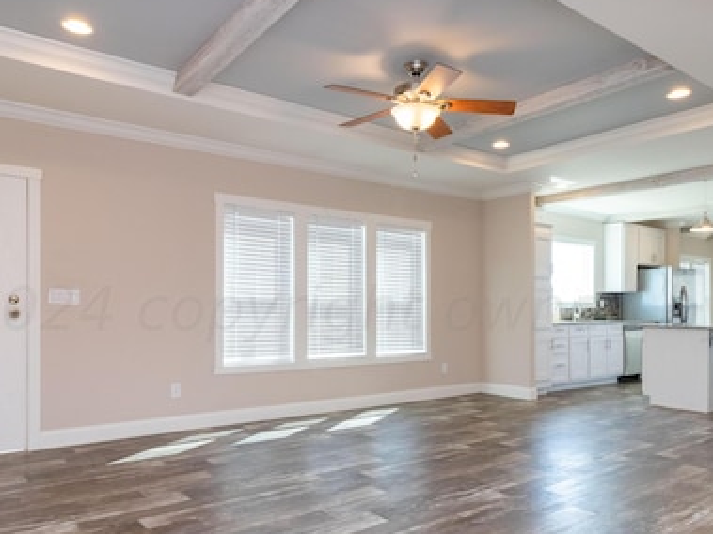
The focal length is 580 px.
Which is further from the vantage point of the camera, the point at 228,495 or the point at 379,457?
the point at 379,457

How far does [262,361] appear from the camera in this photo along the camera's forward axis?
5.76 m

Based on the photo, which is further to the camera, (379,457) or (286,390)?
(286,390)

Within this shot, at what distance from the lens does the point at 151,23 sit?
3.62 meters

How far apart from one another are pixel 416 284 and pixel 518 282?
130 cm

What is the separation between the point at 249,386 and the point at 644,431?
372cm

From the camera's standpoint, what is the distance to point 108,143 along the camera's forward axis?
507 centimetres

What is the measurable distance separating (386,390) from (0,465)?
3.75 metres

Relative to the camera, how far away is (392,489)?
11.5 feet

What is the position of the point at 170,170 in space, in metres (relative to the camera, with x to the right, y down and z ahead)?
(-1.63, -0.84, 5.35)

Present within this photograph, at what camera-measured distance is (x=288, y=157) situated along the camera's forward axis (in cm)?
592

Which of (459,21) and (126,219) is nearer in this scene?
(459,21)

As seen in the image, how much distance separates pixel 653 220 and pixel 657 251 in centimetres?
54

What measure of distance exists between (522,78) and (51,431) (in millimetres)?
4484

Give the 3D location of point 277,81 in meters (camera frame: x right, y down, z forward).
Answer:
(-0.57, -1.34, 4.42)

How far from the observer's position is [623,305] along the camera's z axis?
979 cm

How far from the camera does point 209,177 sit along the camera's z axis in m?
5.55

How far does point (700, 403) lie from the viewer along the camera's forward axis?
595cm

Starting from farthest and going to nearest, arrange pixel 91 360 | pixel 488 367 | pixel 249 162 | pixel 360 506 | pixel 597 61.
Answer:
pixel 488 367 > pixel 249 162 > pixel 91 360 > pixel 597 61 > pixel 360 506

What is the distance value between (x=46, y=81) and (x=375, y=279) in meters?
3.61

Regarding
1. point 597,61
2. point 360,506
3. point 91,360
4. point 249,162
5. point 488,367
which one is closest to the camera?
point 360,506

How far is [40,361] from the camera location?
4.66 meters

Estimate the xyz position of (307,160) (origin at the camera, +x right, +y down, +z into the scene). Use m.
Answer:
(-0.48, -1.06, 6.05)
